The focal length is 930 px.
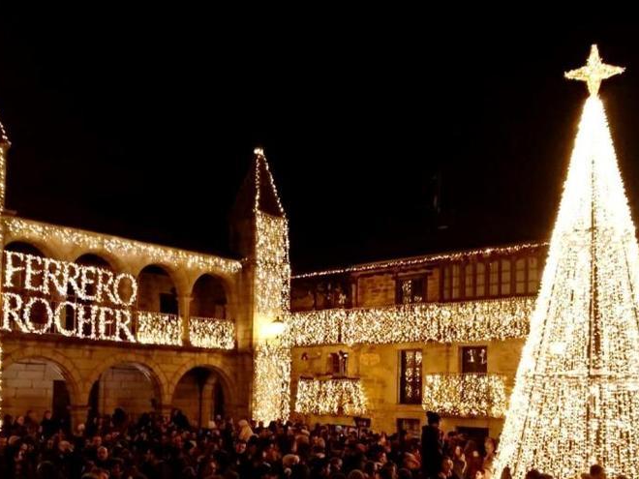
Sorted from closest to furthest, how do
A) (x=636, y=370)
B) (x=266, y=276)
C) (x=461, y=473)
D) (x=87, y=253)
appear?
(x=636, y=370), (x=461, y=473), (x=87, y=253), (x=266, y=276)

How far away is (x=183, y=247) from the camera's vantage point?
2703 centimetres

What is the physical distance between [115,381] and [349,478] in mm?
20009

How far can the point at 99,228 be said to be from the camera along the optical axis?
25044mm

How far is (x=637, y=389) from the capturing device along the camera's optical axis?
43.7ft

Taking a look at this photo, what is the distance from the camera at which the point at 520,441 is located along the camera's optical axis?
1441 cm

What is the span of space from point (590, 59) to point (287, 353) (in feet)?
56.3

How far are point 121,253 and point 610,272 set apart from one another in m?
15.0

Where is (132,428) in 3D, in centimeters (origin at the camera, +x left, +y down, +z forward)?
(423, 427, 2088)

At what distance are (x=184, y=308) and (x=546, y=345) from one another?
574 inches

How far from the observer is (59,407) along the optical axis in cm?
2797

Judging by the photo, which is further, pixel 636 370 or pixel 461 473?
pixel 461 473

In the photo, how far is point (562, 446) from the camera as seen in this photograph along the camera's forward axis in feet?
49.3

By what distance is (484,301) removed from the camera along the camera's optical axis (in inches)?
1084

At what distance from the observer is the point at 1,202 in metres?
21.5

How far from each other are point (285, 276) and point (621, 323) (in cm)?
1681

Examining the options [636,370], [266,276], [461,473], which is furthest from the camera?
[266,276]

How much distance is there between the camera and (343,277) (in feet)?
106

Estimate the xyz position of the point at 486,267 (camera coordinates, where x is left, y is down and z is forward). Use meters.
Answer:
(-4.96, 0.84, 27.79)

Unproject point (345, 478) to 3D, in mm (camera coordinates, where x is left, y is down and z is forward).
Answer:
(-289, 2699, 10499)

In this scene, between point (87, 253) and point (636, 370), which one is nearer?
point (636, 370)

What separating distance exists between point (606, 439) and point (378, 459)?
3459 mm

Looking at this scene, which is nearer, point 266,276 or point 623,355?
point 623,355
